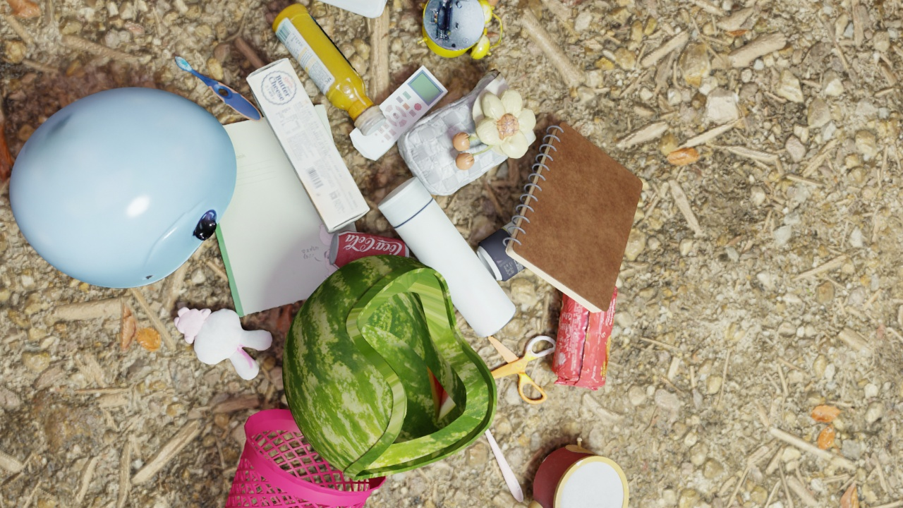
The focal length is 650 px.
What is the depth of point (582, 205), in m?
0.85
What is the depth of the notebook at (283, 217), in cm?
86.8
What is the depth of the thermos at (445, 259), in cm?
86.2
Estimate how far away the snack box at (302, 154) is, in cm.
81.6
